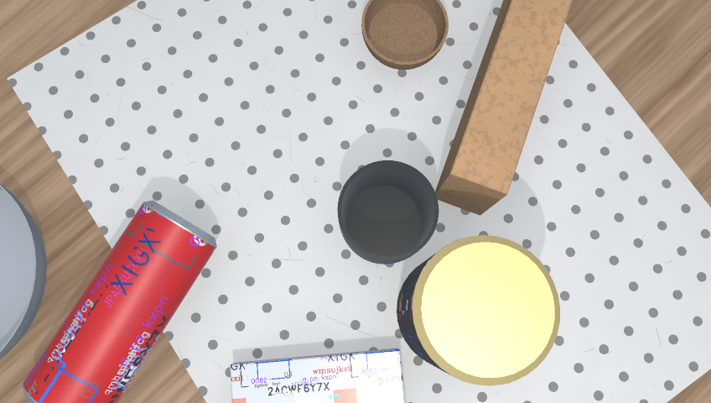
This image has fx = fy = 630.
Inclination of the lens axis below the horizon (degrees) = 80
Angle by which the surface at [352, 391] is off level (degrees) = 0
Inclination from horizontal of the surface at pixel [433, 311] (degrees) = 0
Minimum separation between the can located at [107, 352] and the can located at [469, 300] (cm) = 12.0
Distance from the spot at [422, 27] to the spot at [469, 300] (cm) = 22.2
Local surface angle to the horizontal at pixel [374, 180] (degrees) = 86
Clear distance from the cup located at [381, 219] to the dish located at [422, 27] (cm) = 7.6
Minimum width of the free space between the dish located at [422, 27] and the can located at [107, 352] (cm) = 16.3
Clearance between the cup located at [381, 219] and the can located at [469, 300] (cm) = 0.7
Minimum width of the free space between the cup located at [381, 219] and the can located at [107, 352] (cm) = 7.9
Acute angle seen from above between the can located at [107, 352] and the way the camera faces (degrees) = 27
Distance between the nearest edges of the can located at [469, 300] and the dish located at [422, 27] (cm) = 12.9
